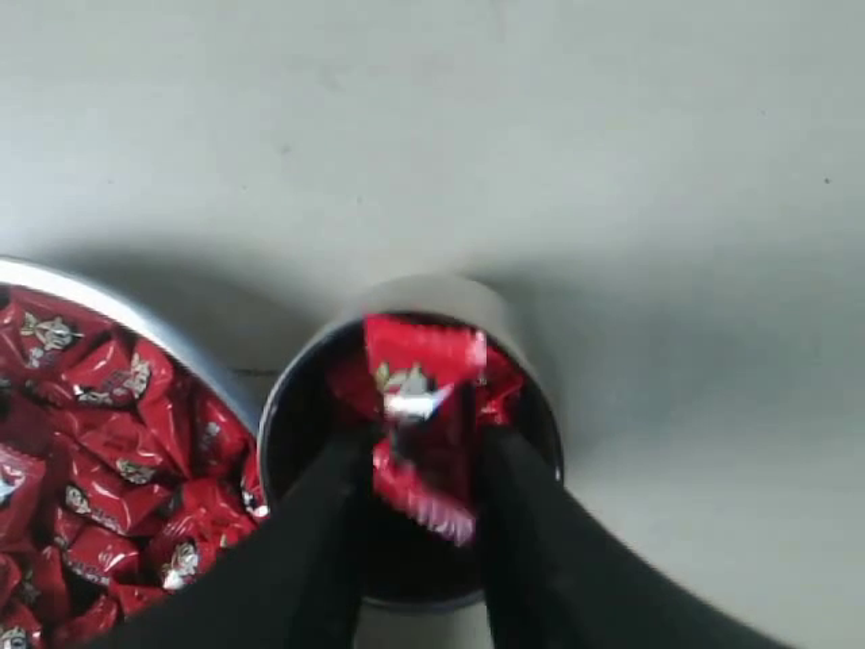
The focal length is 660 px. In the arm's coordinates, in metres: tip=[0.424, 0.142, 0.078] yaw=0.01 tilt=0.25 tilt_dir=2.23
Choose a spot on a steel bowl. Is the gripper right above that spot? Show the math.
Steel bowl: pixel (419, 573)
Where the gripper would land: (427, 473)
Offset right in the image ≈ -0.004 m
Offset up in the image ≈ -0.036 m
Image right, in the arm's axes = (cos(yaw), sin(yaw)) = (cos(0.01), sin(0.01)) = (1.000, 0.010)
Image up, in the arm's axes = (-sin(yaw), cos(yaw)) = (-0.010, 1.000)
Move = offset right × image right + offset up × image up = -0.004 × (1.000, 0.010) + (-0.036) × (-0.010, 1.000) = (-0.004, -0.036) m
Goal = tip + move = (0.424, 0.142) + (-0.004, -0.036) = (0.420, 0.106) m
Distance to move = √((-0.004)² + (-0.036)²) = 0.036 m
Lined up (within 0.02 m)? 0.036 ≥ 0.02, so no
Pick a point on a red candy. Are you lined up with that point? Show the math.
Red candy: pixel (100, 555)
Where the gripper would land: (427, 473)
Offset right in the image ≈ -0.117 m
Offset up in the image ≈ -0.071 m
Image right, in the arm's axes = (cos(yaw), sin(yaw)) = (cos(0.01), sin(0.01)) = (1.000, 0.010)
Image up, in the arm's axes = (-sin(yaw), cos(yaw)) = (-0.010, 1.000)
Move = offset right × image right + offset up × image up = -0.117 × (1.000, 0.010) + (-0.071) × (-0.010, 1.000) = (-0.116, -0.072) m
Goal = tip + move = (0.424, 0.142) + (-0.116, -0.072) = (0.308, 0.070) m
Distance to move = √((-0.116)² + (-0.072)²) = 0.137 m
Lined up (within 0.02 m)? 0.137 ≥ 0.02, so no
